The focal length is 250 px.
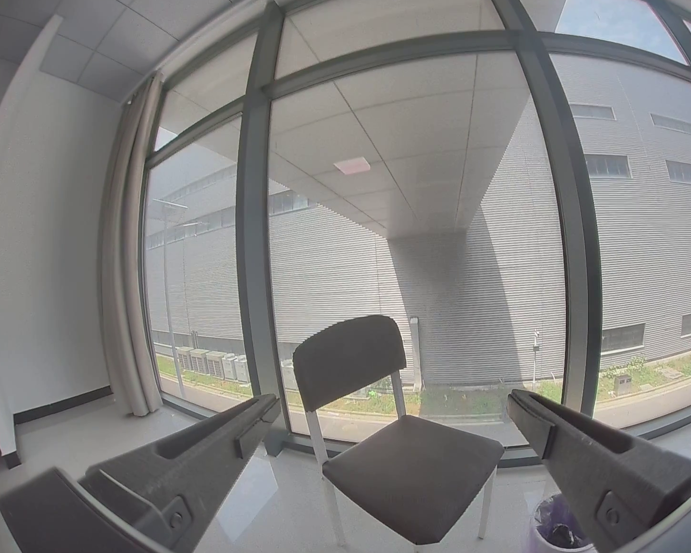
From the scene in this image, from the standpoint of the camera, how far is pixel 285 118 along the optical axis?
1.271 m

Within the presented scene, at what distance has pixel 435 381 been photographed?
0.987 meters

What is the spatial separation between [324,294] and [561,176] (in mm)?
1166

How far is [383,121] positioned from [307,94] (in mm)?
518

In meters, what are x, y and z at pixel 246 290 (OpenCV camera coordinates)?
(-0.473, 0.067, 1.156)

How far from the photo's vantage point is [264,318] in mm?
1239

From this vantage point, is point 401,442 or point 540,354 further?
point 540,354

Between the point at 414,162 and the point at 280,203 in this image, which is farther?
the point at 280,203

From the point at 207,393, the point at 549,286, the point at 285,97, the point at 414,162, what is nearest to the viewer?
the point at 549,286

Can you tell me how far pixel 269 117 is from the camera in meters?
1.305

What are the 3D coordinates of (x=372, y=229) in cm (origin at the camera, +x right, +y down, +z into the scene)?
(11.8, -21.1, 108.5)

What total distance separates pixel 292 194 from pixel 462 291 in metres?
0.953

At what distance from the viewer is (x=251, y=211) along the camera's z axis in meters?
1.198

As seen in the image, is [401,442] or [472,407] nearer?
[401,442]

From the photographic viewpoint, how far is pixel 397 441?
0.621 meters

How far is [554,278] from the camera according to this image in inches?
30.57

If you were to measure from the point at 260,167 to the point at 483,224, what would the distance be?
3.753 feet

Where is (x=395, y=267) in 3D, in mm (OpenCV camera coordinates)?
(215, -39, 1049)

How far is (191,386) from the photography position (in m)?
1.657

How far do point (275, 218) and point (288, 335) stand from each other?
0.620 metres

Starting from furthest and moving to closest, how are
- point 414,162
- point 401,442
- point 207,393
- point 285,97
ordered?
point 207,393, point 285,97, point 414,162, point 401,442

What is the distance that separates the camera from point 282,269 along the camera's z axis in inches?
50.49

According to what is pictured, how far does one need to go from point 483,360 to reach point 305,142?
1.367 m
